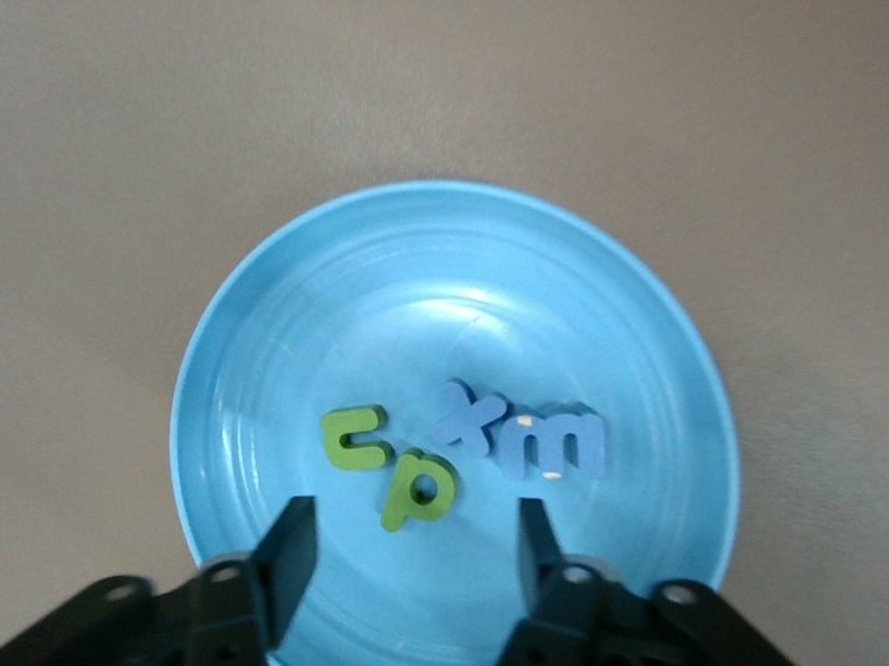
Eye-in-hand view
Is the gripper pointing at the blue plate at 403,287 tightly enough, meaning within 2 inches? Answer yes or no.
no
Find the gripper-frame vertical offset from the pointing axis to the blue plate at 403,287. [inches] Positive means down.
-3
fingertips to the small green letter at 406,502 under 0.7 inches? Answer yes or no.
no
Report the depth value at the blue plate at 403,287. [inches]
8
